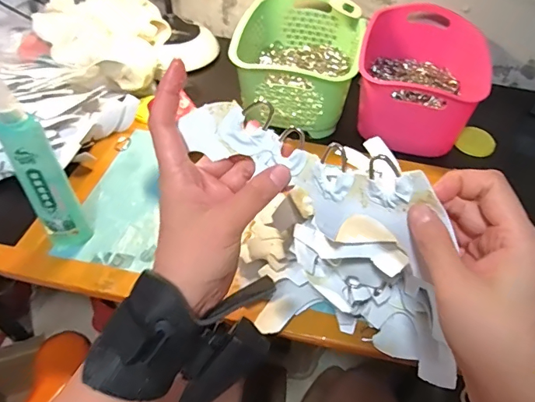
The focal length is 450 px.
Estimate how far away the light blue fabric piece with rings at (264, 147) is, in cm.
30.1
